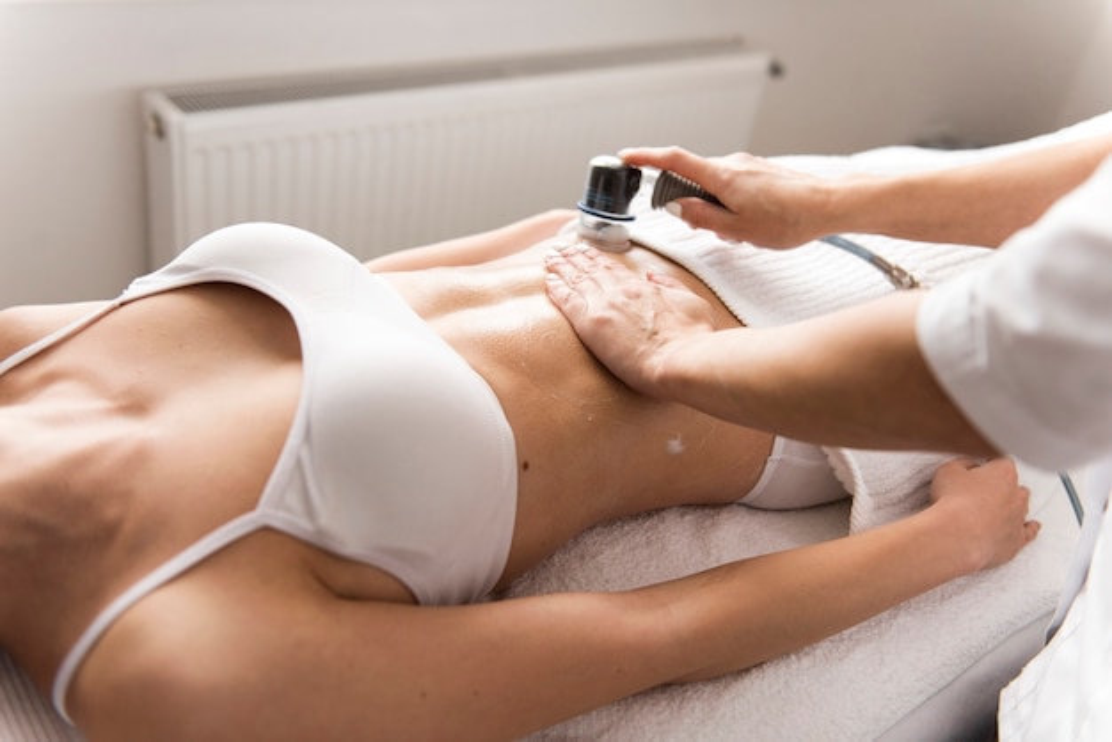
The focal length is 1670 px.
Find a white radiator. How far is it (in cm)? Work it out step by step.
Position in the image: (427, 142)
Opposite edges: (150, 180), (762, 89)
Size in the image = √((762 - 150)² + (180 - 89)²) = 619 px
True size ≈ 93.4 cm
Distance = focal length · true size / size in the image = 1670 · 93.4 / 619 = 252.0 cm
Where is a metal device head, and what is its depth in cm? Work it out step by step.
Position in the image: (608, 203)
Opposite edges: (603, 249), (613, 157)
Size in the image = √((613 - 603)² + (249 - 157)²) = 93 px
True size ≈ 10.6 cm
Distance = focal length · true size / size in the image = 1670 · 10.6 / 93 = 190.3 cm
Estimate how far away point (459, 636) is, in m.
1.54
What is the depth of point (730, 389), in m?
1.56
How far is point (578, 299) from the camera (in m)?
1.80
